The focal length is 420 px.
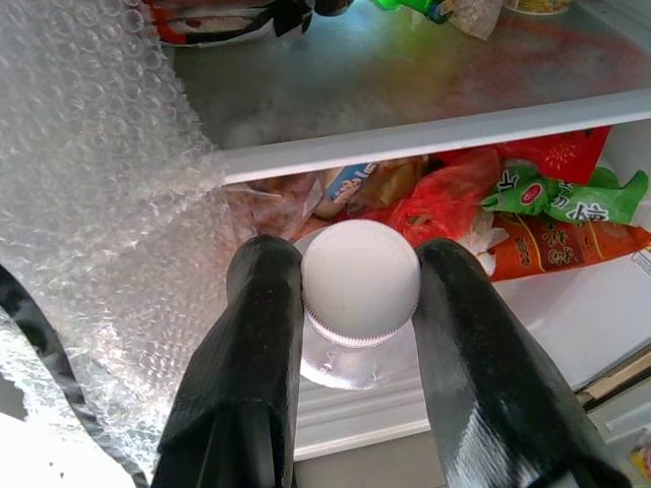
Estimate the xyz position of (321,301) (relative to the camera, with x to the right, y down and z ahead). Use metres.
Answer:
(-0.002, 0.013, 0.091)

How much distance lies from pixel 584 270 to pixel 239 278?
68.7 cm

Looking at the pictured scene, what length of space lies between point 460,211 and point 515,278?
122 mm

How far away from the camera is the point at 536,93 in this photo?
41.3cm

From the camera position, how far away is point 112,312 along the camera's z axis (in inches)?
8.51

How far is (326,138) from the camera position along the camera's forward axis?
1.185 feet

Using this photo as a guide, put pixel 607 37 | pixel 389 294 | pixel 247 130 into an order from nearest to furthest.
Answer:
pixel 389 294
pixel 247 130
pixel 607 37

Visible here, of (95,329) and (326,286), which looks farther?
(95,329)

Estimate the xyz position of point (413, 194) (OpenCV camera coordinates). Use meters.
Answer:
(0.100, -0.058, 0.495)

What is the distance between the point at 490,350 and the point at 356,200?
48.7 cm

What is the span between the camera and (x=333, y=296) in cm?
9.2

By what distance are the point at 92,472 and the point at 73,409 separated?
10.5 centimetres

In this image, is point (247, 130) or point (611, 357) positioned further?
point (611, 357)

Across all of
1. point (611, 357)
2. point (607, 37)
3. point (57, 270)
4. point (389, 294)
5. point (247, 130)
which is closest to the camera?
point (389, 294)

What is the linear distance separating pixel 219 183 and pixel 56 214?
9.8cm

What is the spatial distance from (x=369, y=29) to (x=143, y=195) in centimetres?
40.7

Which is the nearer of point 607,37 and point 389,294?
point 389,294

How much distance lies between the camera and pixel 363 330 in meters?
0.09

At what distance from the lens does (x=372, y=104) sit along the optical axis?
40.5 centimetres

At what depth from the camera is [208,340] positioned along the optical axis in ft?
0.22

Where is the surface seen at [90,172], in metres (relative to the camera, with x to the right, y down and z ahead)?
(-0.106, -0.031, 0.182)

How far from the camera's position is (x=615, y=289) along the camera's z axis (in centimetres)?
59.4

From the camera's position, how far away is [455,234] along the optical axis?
479mm
